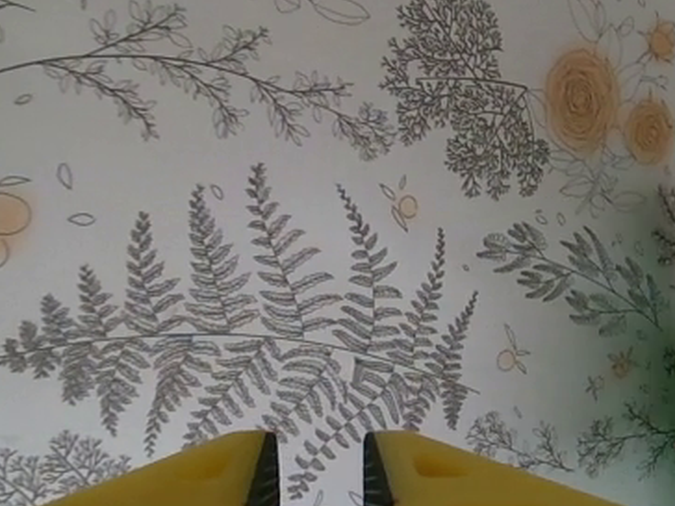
Which is the more distant of the spot at x=230, y=58 and the spot at x=462, y=37?
[a] the spot at x=462, y=37 [b] the spot at x=230, y=58
a

the camera and the spot at x=93, y=201 less than 40 centimetres apart?
[a] Yes [b] No
a

Let me know the depth of the spot at x=458, y=284.
[a] 49 centimetres [b] 93 centimetres [c] 26 centimetres [d] 176 centimetres
c

